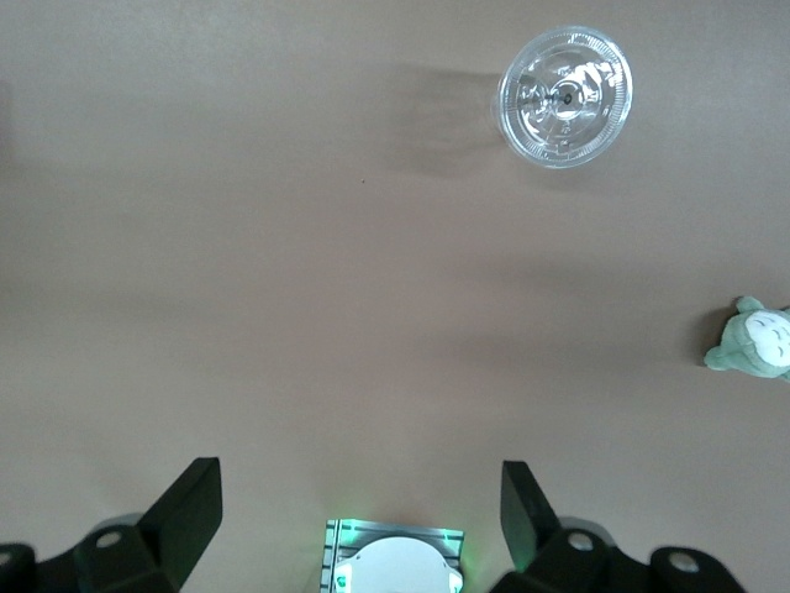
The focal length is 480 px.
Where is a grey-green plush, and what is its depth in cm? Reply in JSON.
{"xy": [752, 341], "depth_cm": 51.9}
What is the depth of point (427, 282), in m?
0.552
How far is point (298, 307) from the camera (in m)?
0.560
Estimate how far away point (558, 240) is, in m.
0.537
